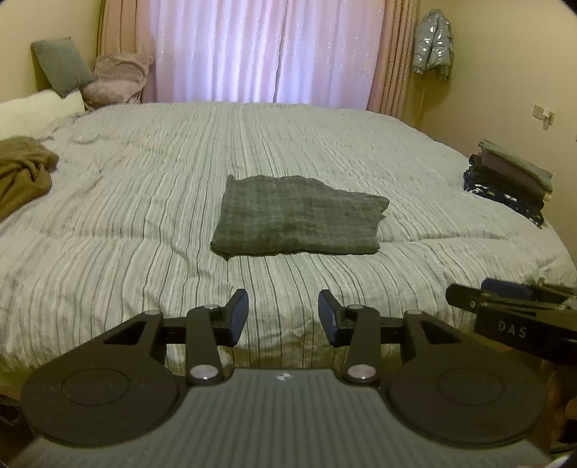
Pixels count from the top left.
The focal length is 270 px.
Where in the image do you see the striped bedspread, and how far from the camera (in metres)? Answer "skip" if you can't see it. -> column 144, row 202, 0.43 m
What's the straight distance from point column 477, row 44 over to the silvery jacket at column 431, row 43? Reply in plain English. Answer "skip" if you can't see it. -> Roughly 0.45 m.
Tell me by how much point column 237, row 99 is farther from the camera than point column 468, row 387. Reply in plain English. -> 1.92 m, approximately.
